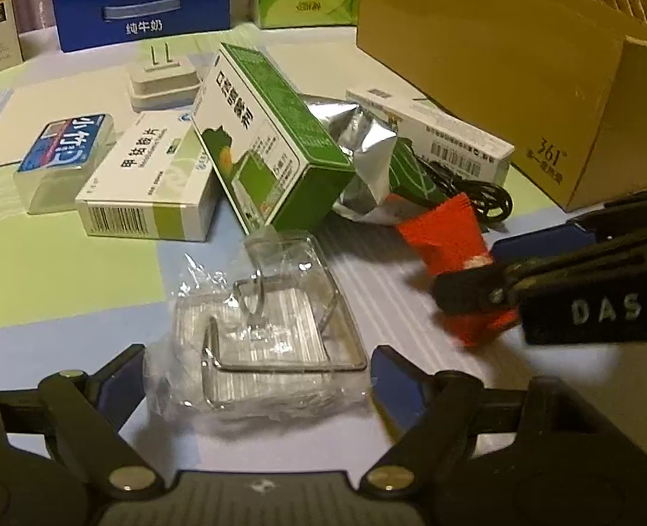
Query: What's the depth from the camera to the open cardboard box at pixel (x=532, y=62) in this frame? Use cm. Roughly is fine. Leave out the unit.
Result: 26
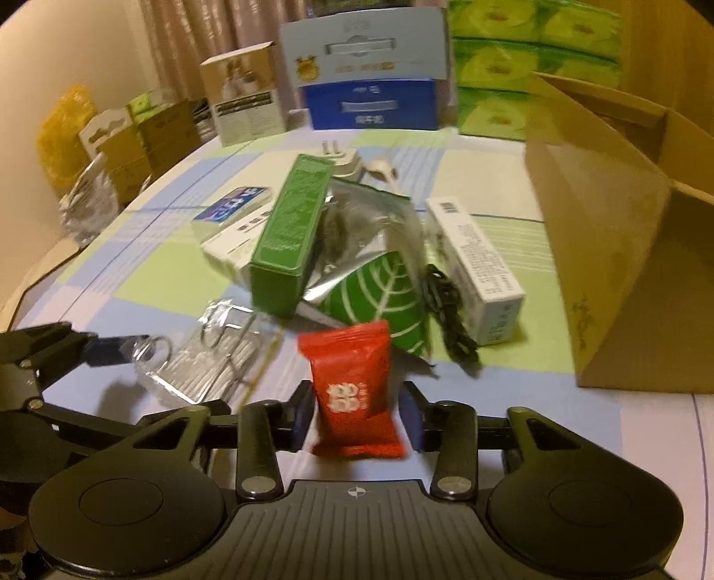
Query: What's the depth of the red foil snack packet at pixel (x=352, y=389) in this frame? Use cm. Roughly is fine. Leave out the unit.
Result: 13
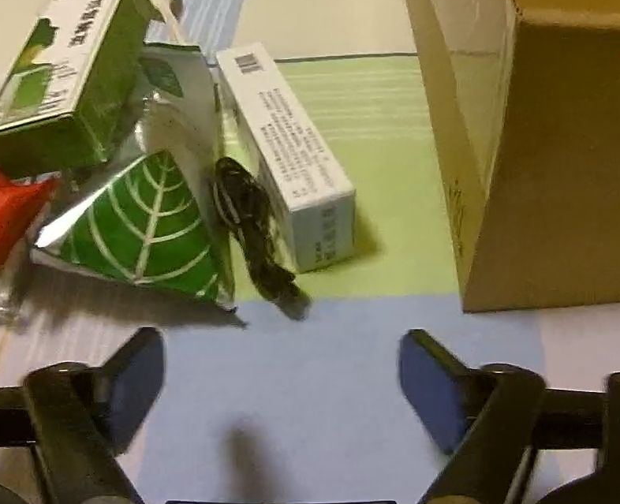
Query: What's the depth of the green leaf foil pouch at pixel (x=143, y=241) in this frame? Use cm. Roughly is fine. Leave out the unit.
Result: 23
